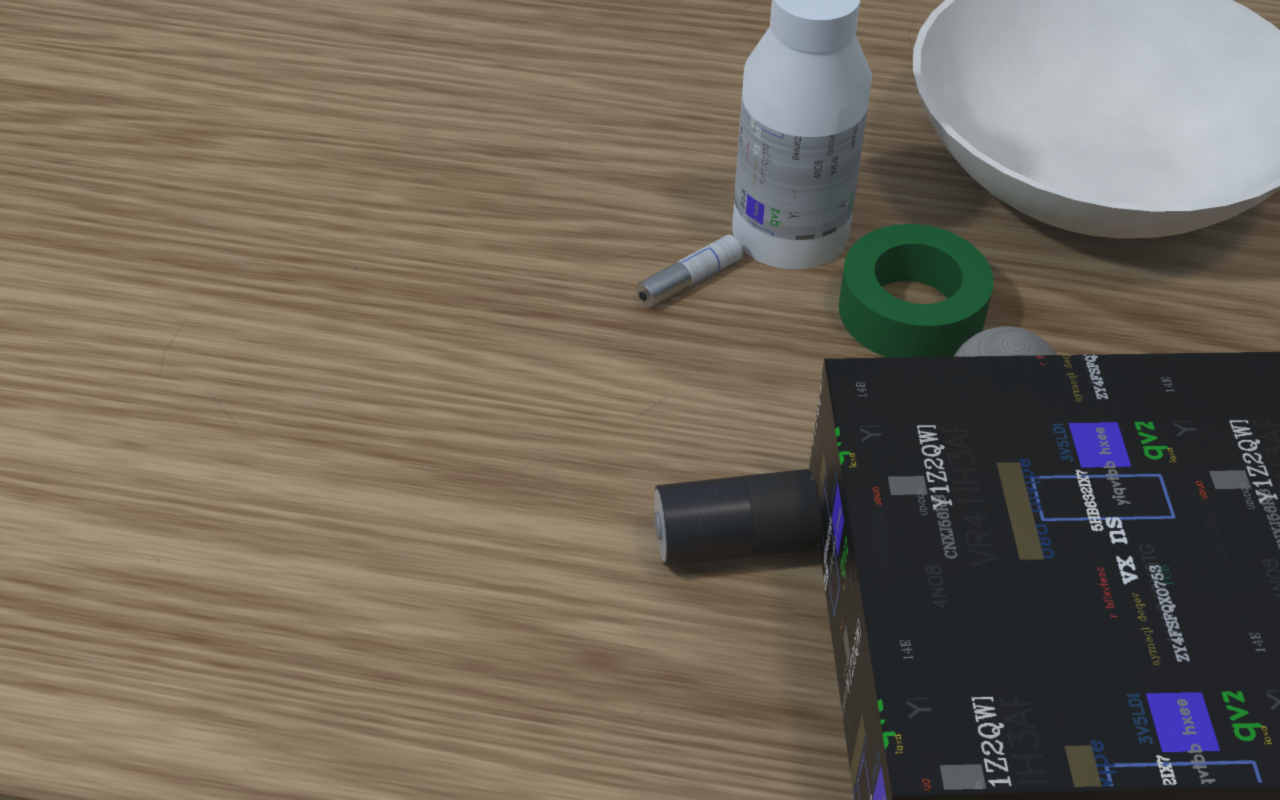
The true length of the battery at (737, 517), not its pixel size, is 52 mm.
A grasp on the battery at (737, 517) requires a jaw opening of about 25 mm.
The actual distance between the battery at (737, 517) and the bowl at (1108, 108) is close to 289 mm.
